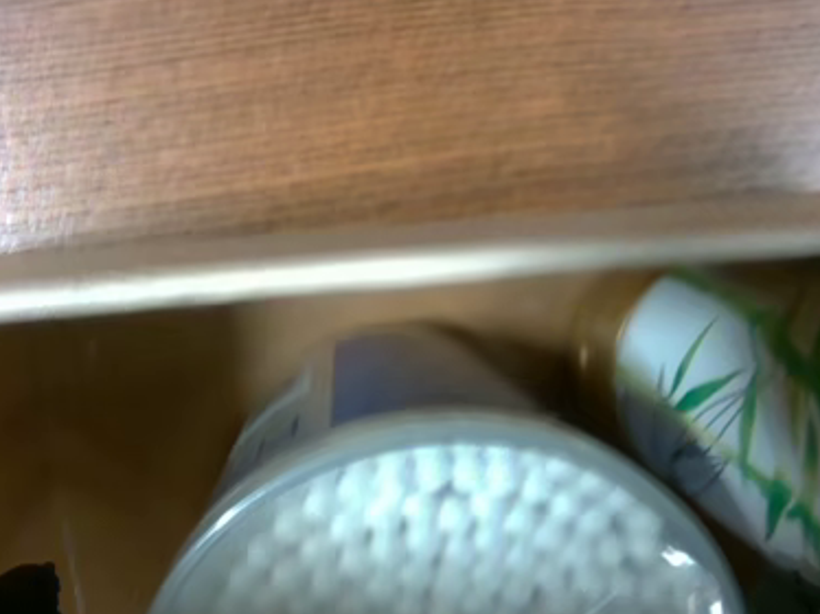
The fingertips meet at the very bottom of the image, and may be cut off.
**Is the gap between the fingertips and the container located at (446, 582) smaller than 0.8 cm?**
Nope

